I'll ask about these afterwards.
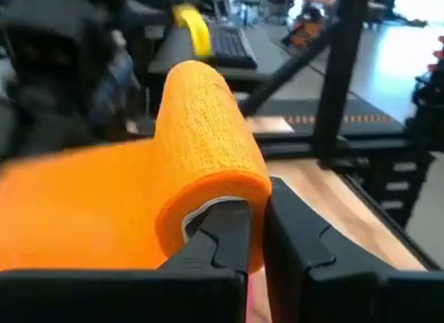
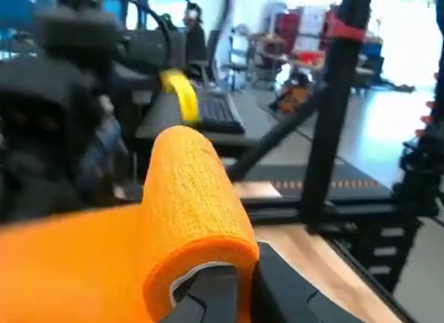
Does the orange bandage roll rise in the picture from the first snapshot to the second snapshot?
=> no
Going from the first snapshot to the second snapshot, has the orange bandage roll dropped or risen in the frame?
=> dropped
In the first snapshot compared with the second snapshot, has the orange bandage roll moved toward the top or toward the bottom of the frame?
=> toward the top
